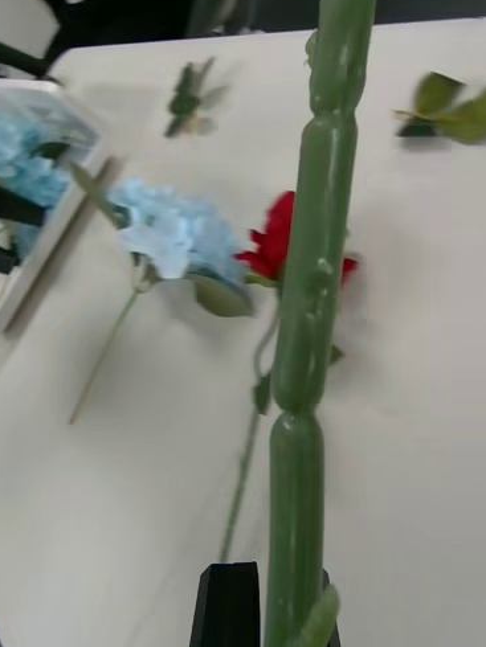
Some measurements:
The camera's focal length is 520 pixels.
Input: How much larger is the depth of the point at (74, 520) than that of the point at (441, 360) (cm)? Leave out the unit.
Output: 16.2
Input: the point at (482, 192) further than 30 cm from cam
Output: yep
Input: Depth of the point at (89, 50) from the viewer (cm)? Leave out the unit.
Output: 95.8
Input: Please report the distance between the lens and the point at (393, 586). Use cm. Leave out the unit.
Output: 31.9
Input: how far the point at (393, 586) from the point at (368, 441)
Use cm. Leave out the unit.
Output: 9.2
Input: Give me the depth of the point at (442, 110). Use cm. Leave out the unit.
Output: 41.4
